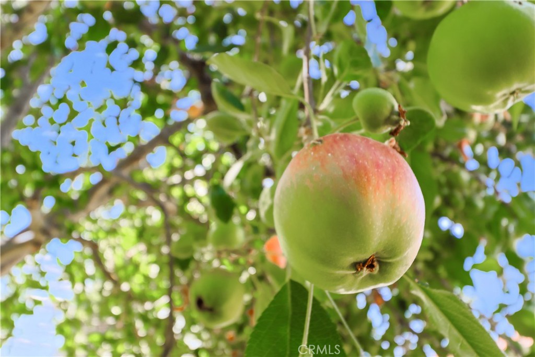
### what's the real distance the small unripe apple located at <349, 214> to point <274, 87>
Measured in 3D, the distance from the small unripe apple located at <349, 214> to point <274, 87> is 10.5 centimetres.

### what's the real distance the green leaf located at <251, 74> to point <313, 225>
Measured in 3D, the distance from the green leaf located at <251, 74> to point <313, 225> is 10.7 centimetres.

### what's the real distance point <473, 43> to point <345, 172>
Measured in 3D, the distance from point <473, 43> to point <345, 172> is 10.7 centimetres.

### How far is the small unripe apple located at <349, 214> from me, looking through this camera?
The camera depth at the small unripe apple located at <349, 214> is 27.4 centimetres.

